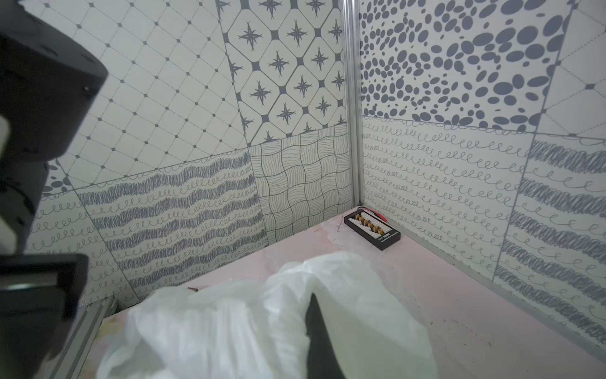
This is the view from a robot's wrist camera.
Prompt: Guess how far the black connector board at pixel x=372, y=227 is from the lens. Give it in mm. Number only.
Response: 563

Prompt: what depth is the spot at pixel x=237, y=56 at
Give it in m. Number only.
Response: 0.474

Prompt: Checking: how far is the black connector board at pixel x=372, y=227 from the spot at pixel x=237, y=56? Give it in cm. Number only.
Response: 50.7

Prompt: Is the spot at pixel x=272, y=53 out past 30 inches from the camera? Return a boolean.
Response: False

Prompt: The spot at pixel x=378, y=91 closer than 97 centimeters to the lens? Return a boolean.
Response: True

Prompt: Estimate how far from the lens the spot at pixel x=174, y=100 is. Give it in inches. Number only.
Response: 17.6

